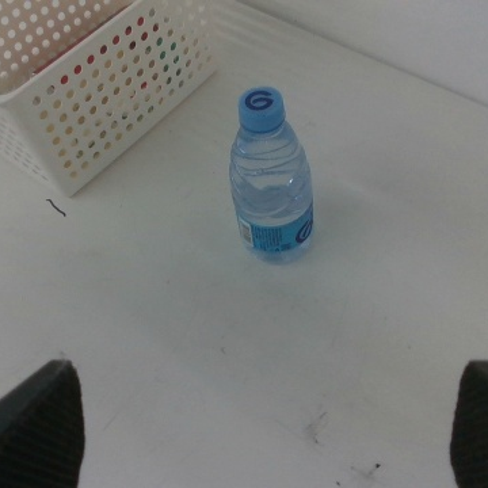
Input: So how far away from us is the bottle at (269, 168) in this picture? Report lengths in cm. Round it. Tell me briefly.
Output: From the viewpoint of this photo, the bottle at (269, 168) is 44 centimetres away.
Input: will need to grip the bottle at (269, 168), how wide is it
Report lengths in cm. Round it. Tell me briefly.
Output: To fit around the bottle at (269, 168), the fingers should spread 6 centimetres.
